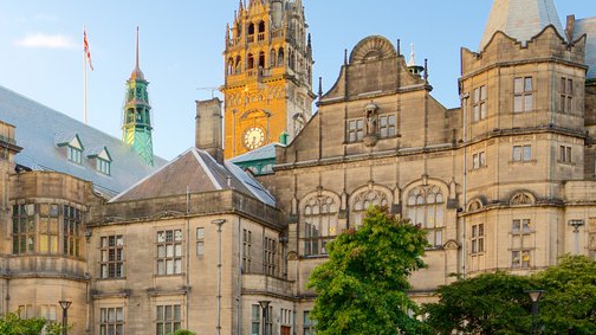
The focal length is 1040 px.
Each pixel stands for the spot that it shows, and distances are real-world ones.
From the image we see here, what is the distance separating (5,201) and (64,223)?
3445 millimetres

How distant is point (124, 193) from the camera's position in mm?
57059

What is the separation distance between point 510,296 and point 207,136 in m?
23.3

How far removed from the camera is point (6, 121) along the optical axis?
5898 centimetres

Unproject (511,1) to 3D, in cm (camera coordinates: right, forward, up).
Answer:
(1055, 5233, 821)

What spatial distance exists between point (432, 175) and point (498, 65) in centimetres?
672

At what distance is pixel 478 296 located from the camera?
135 ft

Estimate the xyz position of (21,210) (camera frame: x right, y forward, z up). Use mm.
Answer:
(-14849, 54966, -2294)

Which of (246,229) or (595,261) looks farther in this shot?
(246,229)

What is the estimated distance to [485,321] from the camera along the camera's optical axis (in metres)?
41.2

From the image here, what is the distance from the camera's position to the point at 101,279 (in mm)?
55460

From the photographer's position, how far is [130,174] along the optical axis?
7086 cm

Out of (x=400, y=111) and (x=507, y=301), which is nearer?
(x=507, y=301)

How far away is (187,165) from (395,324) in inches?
775

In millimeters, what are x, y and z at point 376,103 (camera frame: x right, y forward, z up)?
(4108, 54986, 3358)

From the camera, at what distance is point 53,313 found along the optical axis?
5377 centimetres

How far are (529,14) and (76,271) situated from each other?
26848 millimetres

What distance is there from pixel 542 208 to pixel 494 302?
880 centimetres

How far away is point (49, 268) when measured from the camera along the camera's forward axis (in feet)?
177

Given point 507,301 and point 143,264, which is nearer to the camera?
point 507,301

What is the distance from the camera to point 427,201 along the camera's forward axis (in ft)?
175
